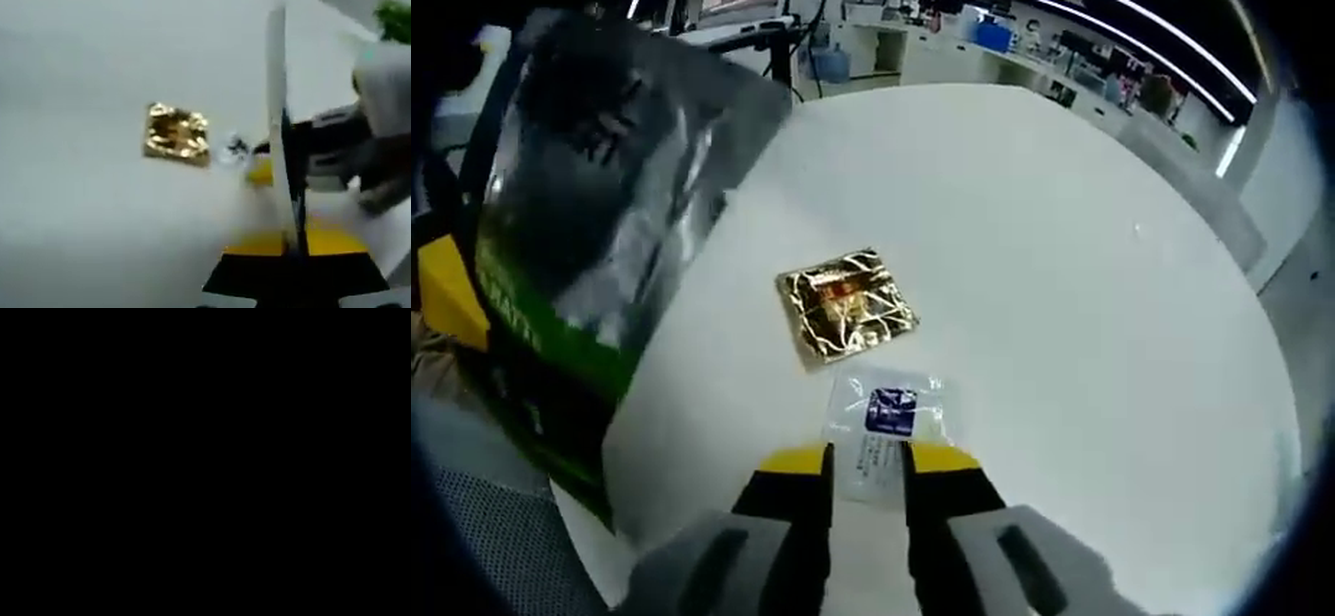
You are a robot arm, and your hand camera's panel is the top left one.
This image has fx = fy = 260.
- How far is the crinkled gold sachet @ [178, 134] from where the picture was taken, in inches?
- 10.0 inches.
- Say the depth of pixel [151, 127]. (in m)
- Depth: 0.244 metres.
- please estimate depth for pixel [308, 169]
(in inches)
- Maybe 7.8 inches.
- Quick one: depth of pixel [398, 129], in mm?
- Approximately 132 millimetres.
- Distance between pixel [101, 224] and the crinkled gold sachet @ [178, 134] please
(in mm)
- Around 116 millimetres, point to point.
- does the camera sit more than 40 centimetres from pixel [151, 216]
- No.
